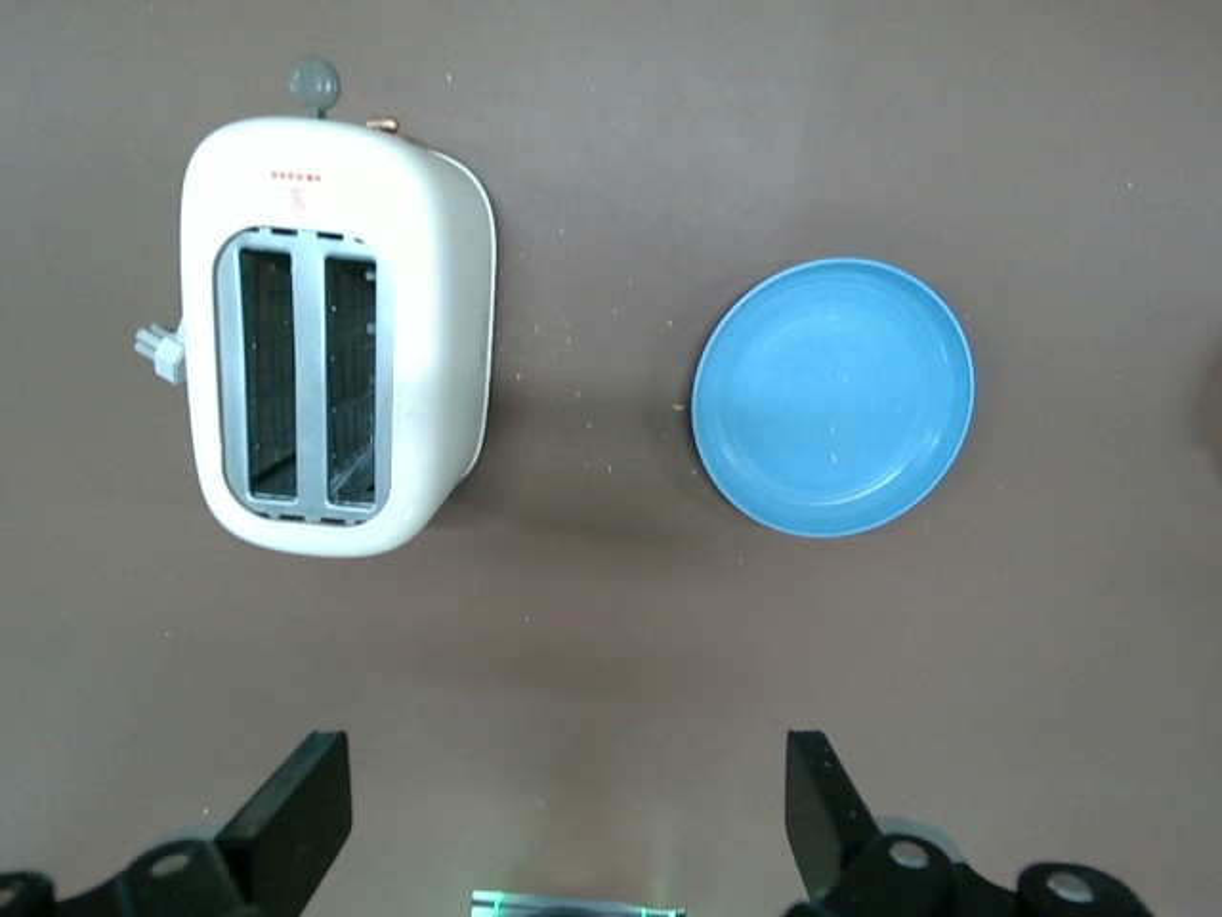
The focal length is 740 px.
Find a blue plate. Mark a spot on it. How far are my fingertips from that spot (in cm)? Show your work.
Where the fingertips would meet: pixel (571, 746), depth ≈ 16.4 cm
Blue plate: pixel (833, 392), depth ≈ 53.3 cm
Forward = object depth - fingertip depth = 53.3 - 16.4 = 36.9 cm
Right of the fingertips ≈ 16.6 cm
Down from the fingertips ≈ -11.6 cm
Straight-line distance = √(forward² + right² + down²) = √(36.9² + 16.6² + (-11.6)²) = 42.1 cm
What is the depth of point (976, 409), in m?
0.544
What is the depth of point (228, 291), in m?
0.360
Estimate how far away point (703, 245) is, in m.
0.509
